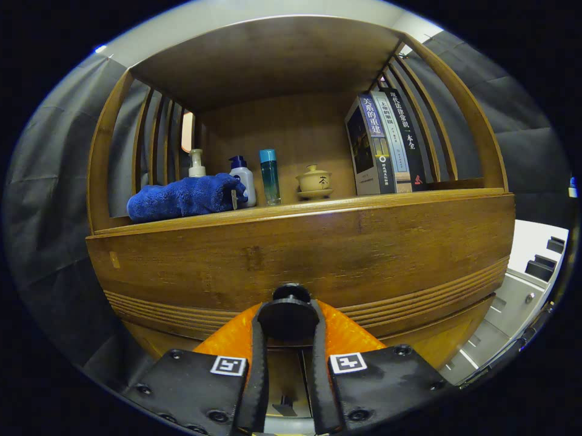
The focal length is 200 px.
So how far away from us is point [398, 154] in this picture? about 31.9 centimetres
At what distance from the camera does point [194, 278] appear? about 17.1 centimetres
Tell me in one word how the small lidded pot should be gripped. Gently
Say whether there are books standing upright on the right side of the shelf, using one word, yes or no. Yes
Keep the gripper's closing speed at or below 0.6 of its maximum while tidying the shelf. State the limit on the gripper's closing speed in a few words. 0.6 of its maximum
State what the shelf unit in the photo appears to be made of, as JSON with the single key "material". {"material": "wood"}
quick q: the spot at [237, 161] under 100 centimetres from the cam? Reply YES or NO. YES
